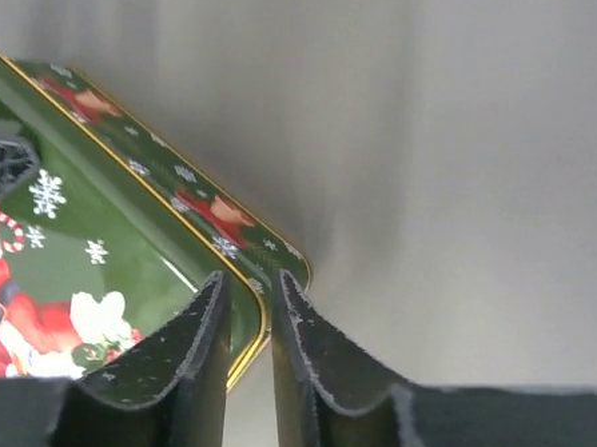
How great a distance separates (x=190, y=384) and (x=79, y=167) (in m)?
0.131

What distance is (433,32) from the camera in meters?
0.194

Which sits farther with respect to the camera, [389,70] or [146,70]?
[146,70]

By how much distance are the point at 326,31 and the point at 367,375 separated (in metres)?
0.162

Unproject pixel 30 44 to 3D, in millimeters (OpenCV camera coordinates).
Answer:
(-137, -91, 254)

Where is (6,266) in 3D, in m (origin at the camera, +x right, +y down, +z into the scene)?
(-0.116, 0.017, 0.199)

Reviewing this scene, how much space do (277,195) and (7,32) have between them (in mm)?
170

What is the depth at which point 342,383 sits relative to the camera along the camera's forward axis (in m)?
0.075

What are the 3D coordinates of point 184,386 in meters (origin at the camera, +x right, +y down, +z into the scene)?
(-0.016, 0.022, 0.071)

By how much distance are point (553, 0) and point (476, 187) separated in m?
0.068

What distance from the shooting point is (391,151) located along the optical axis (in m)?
0.207

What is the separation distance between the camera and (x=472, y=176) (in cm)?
20.0

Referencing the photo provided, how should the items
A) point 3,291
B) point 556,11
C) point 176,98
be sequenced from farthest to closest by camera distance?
point 176,98 > point 3,291 > point 556,11

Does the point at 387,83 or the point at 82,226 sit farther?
the point at 387,83

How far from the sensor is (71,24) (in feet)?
0.802

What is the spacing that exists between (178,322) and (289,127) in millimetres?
133

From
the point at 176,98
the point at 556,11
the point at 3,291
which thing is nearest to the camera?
the point at 556,11

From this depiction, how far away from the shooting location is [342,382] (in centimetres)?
7.5

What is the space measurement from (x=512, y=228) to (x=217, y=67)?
136mm

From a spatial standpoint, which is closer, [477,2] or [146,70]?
[477,2]

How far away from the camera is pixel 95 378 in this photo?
0.075 m

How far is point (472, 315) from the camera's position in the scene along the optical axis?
0.209 metres

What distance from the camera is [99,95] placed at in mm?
231
